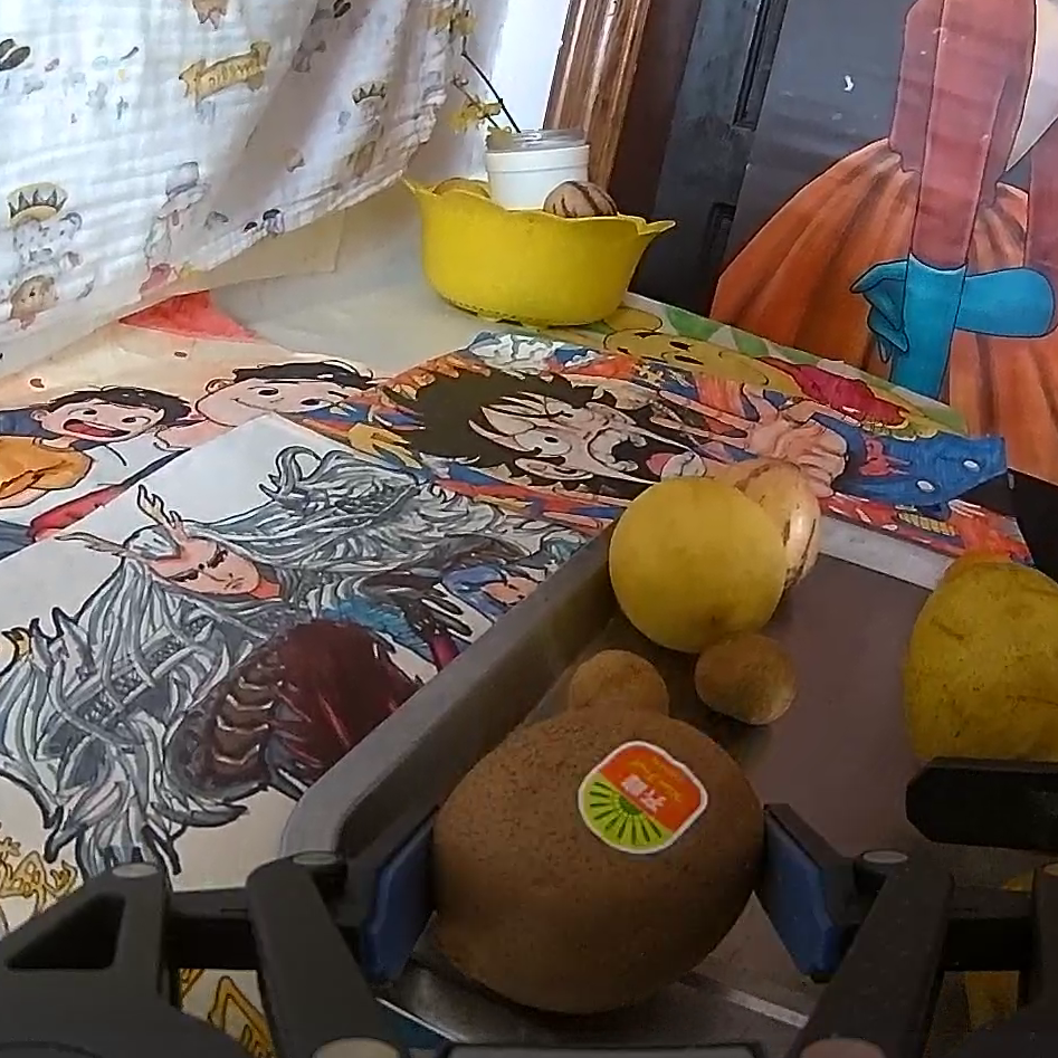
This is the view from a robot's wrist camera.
If the white jar is ranked as less distant from the camera than the brown kiwi, is that ranking correct or wrong? Answer: wrong
If a banner gradually covered the image from the bottom up, which of the brown kiwi or the white jar would be hidden first? Answer: the brown kiwi
